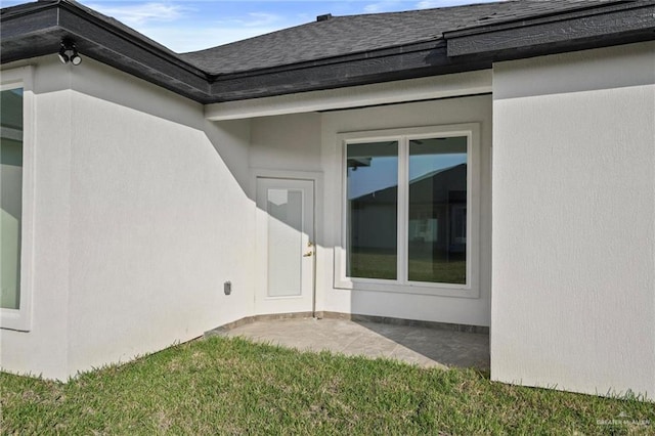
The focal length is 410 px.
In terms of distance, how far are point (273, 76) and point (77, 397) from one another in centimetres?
421

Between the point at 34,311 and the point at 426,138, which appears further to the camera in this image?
the point at 426,138

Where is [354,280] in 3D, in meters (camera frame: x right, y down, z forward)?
(0.48, 1.12, 7.25)

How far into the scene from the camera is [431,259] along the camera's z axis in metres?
6.77

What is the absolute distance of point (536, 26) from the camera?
148 inches

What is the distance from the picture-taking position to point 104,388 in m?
4.09

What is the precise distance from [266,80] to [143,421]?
4.11 metres

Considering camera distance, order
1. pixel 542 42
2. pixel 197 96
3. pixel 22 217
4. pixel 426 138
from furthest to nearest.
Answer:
pixel 426 138, pixel 197 96, pixel 22 217, pixel 542 42

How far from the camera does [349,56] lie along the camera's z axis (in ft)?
16.0

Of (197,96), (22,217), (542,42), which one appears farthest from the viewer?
(197,96)

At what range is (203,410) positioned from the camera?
3.64 m

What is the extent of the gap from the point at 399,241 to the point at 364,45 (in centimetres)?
321

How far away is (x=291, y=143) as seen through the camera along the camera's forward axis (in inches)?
287

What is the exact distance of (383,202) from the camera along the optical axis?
713 cm

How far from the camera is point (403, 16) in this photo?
7441 millimetres

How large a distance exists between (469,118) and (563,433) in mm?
4654

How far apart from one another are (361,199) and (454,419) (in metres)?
4.36

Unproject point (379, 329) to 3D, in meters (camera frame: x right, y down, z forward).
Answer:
(0.84, 1.80, 6.59)

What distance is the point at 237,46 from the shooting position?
787 centimetres

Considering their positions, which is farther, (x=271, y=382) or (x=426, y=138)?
(x=426, y=138)

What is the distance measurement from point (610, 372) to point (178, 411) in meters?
4.02

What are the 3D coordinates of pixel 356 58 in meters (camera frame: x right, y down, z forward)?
(0.35, -1.90, 4.85)

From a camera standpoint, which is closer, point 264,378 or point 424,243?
point 264,378
